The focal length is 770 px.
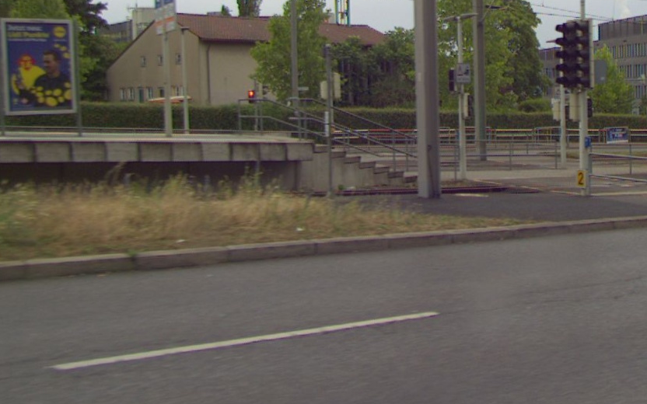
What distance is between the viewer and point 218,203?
10.7 m

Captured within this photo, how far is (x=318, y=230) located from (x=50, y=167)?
23.8ft

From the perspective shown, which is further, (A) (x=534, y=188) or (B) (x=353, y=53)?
(B) (x=353, y=53)

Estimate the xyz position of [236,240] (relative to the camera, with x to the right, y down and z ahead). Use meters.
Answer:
(-0.99, 0.43, 9.38)

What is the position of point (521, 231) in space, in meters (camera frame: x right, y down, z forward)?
(2.89, 0.42, 10.97)

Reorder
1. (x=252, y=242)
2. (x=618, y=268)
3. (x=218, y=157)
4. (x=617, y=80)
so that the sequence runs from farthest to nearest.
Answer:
(x=617, y=80) > (x=218, y=157) > (x=252, y=242) > (x=618, y=268)

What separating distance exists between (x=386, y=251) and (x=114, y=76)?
5362 centimetres

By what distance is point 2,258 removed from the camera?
26.9ft

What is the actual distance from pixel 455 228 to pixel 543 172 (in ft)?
33.6

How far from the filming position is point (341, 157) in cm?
1792

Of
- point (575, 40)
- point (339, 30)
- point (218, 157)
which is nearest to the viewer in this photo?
point (575, 40)

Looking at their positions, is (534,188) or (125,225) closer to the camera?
(125,225)

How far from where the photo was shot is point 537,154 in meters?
28.0

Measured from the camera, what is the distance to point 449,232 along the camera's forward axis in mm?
10503

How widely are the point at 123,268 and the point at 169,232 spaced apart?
3.75 ft

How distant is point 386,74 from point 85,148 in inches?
1798

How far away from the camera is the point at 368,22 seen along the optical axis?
218ft

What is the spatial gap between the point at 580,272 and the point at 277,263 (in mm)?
3446

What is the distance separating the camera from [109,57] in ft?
197

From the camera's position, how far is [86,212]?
31.9 feet

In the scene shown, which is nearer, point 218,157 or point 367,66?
point 218,157

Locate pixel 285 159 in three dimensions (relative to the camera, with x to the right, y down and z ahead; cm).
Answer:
(-80, -92, 1730)

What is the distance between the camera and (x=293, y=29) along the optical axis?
4083cm
